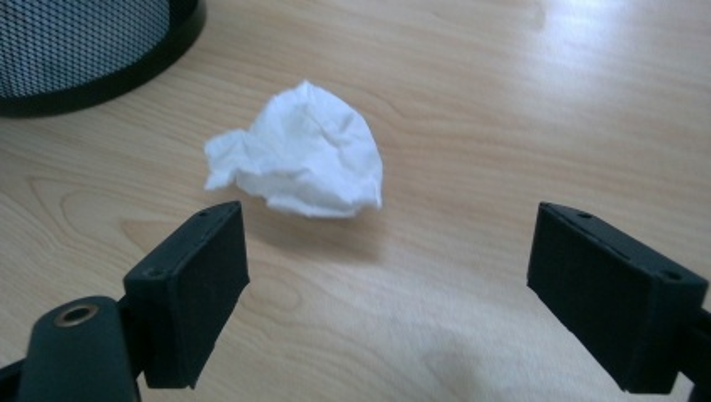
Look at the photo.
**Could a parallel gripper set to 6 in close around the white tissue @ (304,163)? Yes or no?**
Yes

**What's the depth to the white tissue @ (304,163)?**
About 15.3 cm

